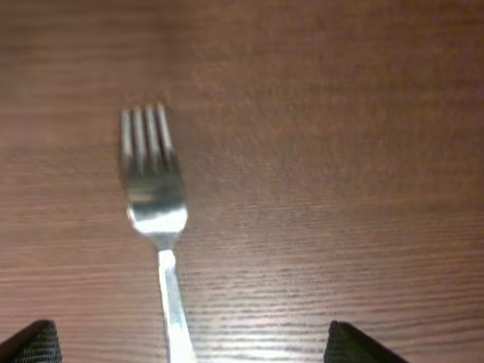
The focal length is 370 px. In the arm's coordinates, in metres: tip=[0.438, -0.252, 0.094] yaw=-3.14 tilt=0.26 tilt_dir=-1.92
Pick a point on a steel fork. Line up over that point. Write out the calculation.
Steel fork: at (156, 228)
Where the gripper would land: (171, 238)
Gap right in the image ≈ -0.007 m
Gap up in the image ≈ 0.008 m
Image right, in the arm's axes = (cos(yaw), sin(yaw)) = (cos(-3.14), sin(-3.14)) = (-1.000, -0.002)
Image up, in the arm's axes = (-sin(yaw), cos(yaw)) = (0.002, -1.000)
Move = gap right * image right + gap up * image up = -0.007 * (-1.000, -0.002) + 0.008 * (0.002, -1.000) = (0.007, -0.008) m
New position = tip + move = (0.438, -0.252) + (0.007, -0.008) = (0.445, -0.260) m
Length of the move = sqrt(0.007^2 + (-0.008)^2) = 0.011 m
Lined up already (within 0.02 m)? 0.011 < 0.02, so yes
